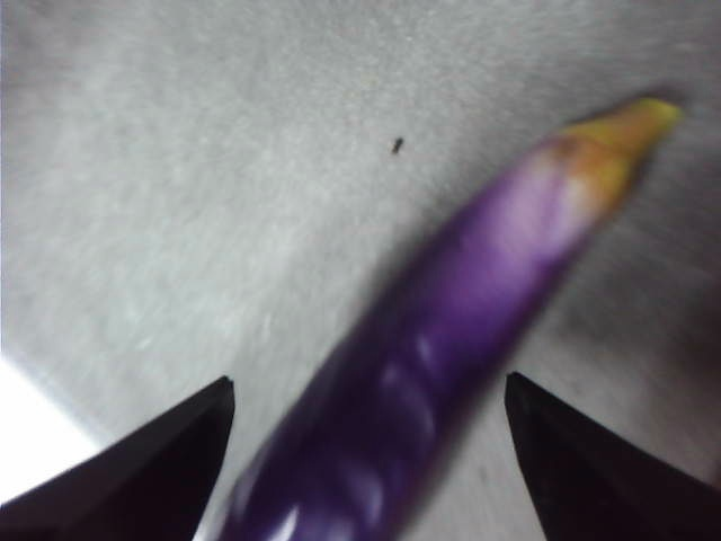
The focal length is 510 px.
eggplant (x, y)	(451, 338)
pixel (412, 468) distance from pixel (465, 70)	10.9cm.
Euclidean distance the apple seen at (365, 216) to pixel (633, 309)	Apple not visible.
distance between pixel (220, 445) and pixel (74, 485)	3.8cm.
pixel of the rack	Rack not found.
